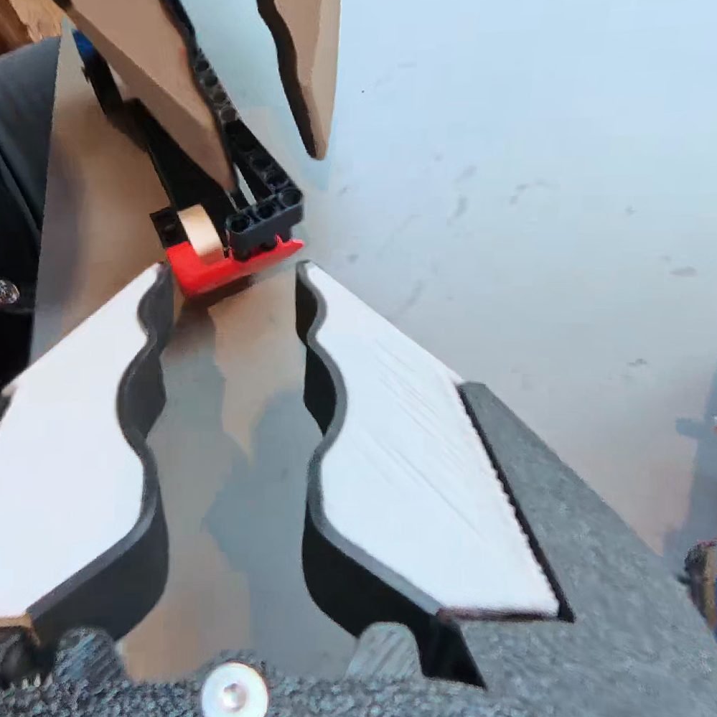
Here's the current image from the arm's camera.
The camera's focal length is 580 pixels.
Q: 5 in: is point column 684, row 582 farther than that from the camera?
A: yes
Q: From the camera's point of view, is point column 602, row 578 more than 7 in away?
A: no
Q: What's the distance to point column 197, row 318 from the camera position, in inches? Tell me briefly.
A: Maybe 7.1 in.
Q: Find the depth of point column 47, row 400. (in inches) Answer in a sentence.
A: The depth is 3.3 in.
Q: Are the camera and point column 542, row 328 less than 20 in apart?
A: yes
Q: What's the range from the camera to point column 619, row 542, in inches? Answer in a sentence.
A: Its depth is about 3.1 in.
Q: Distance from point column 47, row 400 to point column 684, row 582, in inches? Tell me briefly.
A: Estimated: 6.0 in.
